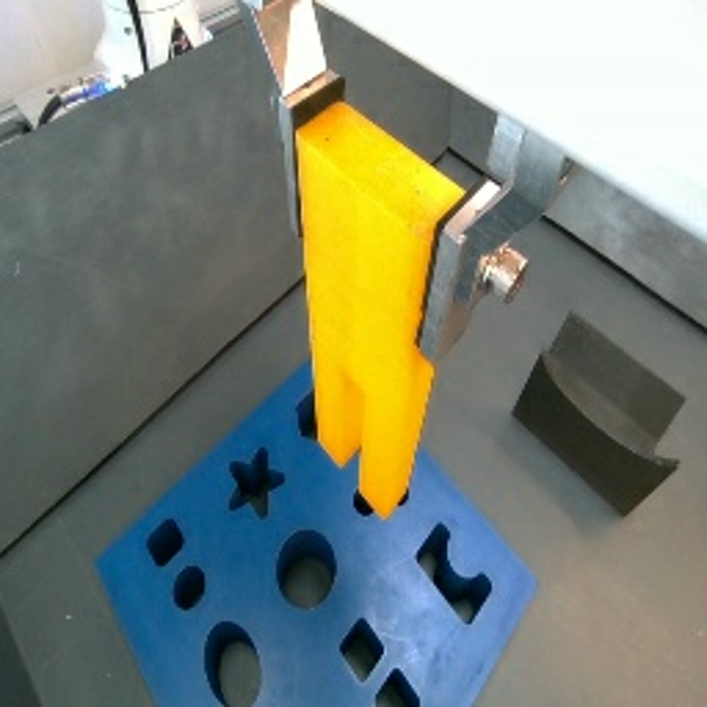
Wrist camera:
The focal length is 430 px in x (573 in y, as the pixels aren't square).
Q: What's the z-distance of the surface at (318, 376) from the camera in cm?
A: 20.4 cm
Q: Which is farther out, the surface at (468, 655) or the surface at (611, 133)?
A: The surface at (468, 655)
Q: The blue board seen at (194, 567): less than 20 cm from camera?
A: No
